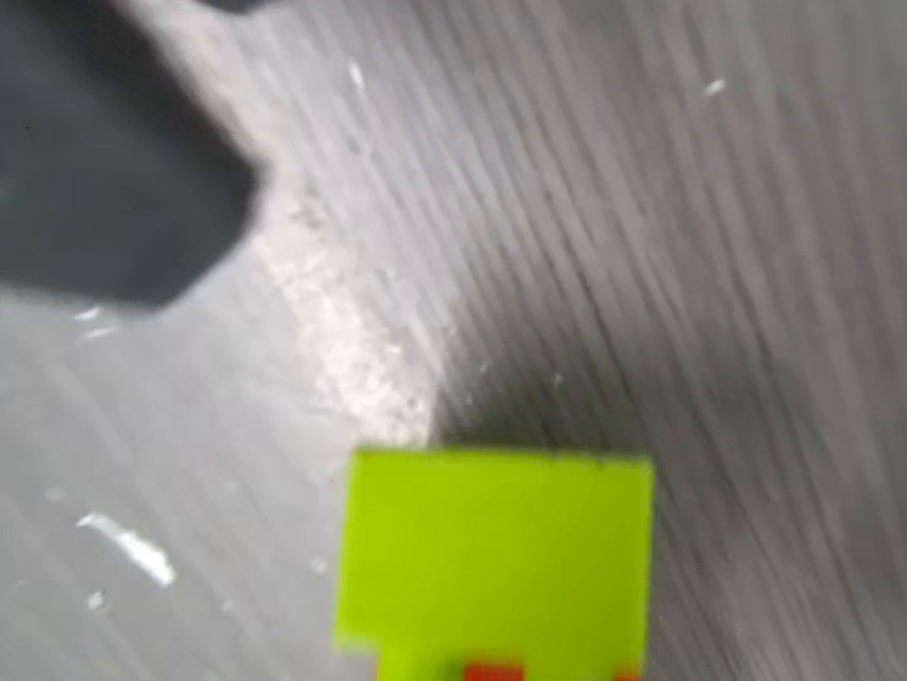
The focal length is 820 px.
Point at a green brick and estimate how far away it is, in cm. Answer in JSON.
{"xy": [491, 543], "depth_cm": 8.5}
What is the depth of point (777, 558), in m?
0.116
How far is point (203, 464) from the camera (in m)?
0.120
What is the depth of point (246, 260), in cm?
10.4
